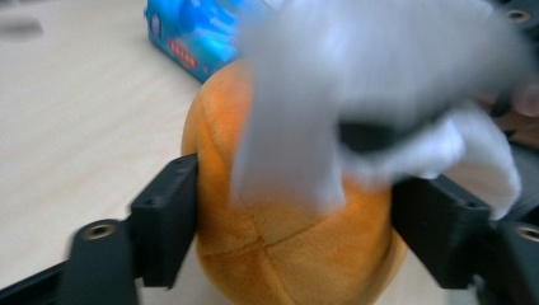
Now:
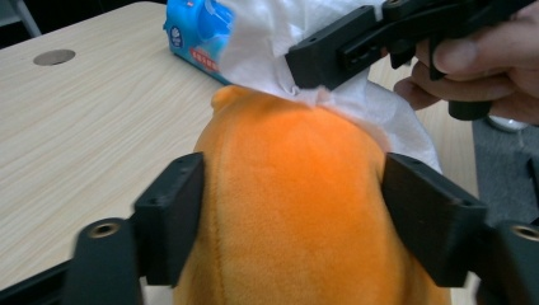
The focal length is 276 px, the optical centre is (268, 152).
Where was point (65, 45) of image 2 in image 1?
[30, 18]
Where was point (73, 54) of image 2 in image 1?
[38, 29]
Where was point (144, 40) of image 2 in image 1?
[122, 24]
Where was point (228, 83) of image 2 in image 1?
[205, 81]
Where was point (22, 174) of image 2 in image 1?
out of view
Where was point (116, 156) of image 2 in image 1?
[69, 149]
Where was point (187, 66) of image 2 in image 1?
[164, 58]
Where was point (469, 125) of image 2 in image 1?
hidden
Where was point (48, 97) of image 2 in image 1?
[0, 73]
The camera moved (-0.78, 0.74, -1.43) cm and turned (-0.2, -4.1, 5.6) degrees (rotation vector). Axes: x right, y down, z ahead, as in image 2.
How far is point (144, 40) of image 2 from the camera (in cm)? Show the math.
In image 1: (122, 24)
Lens distortion: small
With the camera's turn undone = (122, 24) rotated by (0.2, 4.1, -5.6) degrees = (135, 41)
Shift in x = 135 - 144 = -9 px, too small to triangulate
Depth: about 41.6 cm
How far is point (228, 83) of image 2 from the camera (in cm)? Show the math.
In image 1: (205, 81)
Lens distortion: small
With the camera's turn undone = (205, 81) rotated by (0.2, 4.1, -5.6) degrees = (219, 86)
Shift in x = 219 - 228 = -9 px, too small to triangulate
Depth: about 31.6 cm
